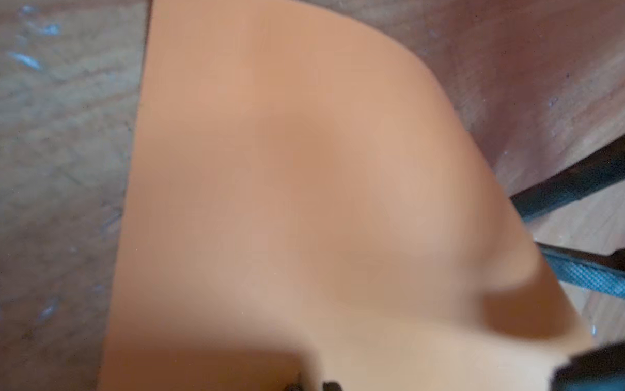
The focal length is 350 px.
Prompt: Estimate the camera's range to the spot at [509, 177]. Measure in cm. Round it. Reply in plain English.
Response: The range from the camera to the spot at [509, 177] is 16 cm.

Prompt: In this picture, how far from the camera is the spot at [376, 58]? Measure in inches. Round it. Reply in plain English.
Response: The spot at [376, 58] has a depth from the camera of 5 in.

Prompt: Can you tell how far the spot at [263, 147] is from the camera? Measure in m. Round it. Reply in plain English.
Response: The z-distance from the camera to the spot at [263, 147] is 0.09 m.

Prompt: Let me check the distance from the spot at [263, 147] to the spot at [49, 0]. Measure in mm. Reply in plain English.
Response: The 3D distance between the spot at [263, 147] and the spot at [49, 0] comes to 52 mm.

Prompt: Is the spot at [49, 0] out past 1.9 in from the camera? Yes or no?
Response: yes

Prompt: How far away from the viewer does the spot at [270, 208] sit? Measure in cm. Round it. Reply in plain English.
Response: The distance from the camera to the spot at [270, 208] is 9 cm.

